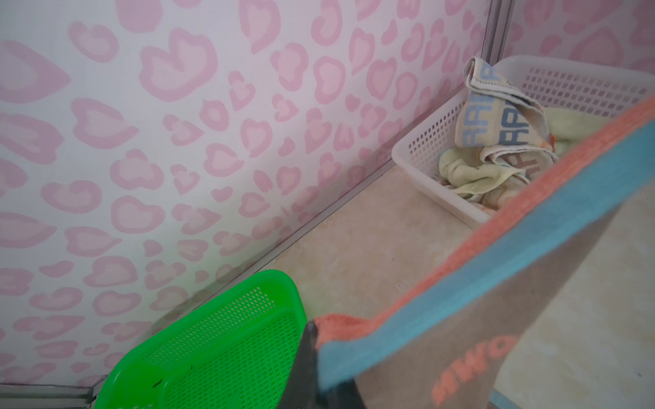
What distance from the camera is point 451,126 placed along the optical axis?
0.48 metres

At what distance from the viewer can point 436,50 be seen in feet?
1.58

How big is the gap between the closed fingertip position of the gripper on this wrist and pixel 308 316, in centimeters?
36.5

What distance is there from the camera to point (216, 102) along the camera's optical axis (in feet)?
1.13

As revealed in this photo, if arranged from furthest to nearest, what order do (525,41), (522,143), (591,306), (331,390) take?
1. (525,41)
2. (522,143)
3. (591,306)
4. (331,390)

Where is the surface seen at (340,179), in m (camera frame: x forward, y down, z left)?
(0.552, -0.056, -0.050)

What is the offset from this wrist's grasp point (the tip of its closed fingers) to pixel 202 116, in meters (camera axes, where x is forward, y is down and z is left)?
(0.251, -0.175, 0.175)

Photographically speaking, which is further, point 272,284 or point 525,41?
point 525,41

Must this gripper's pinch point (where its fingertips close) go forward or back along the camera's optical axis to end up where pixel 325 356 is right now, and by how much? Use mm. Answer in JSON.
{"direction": "back", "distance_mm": 21}

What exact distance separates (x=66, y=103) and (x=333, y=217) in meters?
0.45

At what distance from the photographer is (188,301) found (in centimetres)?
52.3

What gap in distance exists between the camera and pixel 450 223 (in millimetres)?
435

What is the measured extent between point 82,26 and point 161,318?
20.01 inches

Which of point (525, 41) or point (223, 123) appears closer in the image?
point (223, 123)

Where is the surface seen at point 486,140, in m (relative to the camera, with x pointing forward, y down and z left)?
(0.417, -0.109, -0.306)

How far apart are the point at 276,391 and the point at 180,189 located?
1.145 ft

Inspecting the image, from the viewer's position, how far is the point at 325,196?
0.56m

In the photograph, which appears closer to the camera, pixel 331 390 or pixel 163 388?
pixel 331 390

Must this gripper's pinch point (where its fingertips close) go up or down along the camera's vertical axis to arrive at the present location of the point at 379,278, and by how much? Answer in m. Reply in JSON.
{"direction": "down", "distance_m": 0.077}

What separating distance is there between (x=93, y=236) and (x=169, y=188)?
0.429 feet

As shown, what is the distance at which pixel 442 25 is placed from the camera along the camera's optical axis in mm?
456

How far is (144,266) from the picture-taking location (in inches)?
16.80

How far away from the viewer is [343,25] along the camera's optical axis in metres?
0.37

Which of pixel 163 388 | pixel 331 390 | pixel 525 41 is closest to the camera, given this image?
pixel 331 390

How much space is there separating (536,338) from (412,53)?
1.602 feet

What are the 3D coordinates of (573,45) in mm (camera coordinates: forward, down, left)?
(439, -284, -487)

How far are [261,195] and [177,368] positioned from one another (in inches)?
13.85
